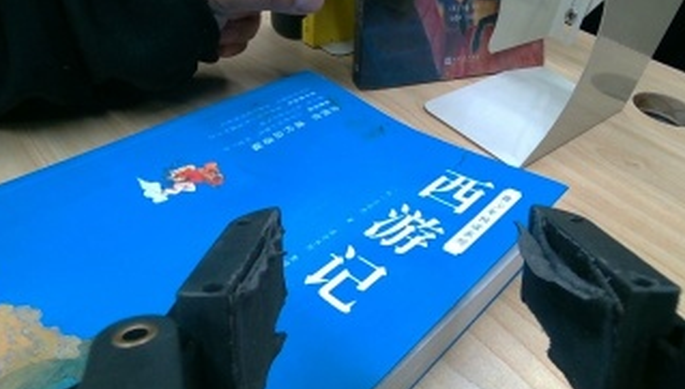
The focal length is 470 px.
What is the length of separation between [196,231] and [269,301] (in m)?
0.108

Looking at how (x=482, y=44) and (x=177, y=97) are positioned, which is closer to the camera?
(x=177, y=97)

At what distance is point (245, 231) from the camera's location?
0.089m

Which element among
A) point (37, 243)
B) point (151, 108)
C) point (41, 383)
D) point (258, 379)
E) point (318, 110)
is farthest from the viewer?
point (151, 108)

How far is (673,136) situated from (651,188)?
0.249 ft

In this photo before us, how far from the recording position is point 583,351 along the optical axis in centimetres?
7.6

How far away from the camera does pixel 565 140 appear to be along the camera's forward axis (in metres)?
0.296

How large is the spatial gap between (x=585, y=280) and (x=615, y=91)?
0.282m

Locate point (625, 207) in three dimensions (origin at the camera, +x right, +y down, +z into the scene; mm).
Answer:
(162, 7, 258)

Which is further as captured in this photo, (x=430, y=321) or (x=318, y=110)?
(x=318, y=110)

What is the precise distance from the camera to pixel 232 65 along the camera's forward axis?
0.343 meters

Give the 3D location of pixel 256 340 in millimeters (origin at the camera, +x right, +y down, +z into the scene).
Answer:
(-14, 24, 78)

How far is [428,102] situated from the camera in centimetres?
32.1

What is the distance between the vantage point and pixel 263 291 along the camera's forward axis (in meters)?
0.081

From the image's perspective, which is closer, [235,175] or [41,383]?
[41,383]

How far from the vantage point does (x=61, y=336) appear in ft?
0.485

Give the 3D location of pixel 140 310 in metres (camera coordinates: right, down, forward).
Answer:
(-0.067, 0.038, 0.157)

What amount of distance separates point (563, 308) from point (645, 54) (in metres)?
0.295

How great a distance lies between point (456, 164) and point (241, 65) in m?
0.198

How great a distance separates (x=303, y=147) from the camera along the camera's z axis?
8.94 inches

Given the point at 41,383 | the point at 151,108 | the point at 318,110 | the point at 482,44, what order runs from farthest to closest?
the point at 482,44 > the point at 151,108 > the point at 318,110 > the point at 41,383

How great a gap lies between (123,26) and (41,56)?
0.042m

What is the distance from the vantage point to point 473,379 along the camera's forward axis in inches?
6.98
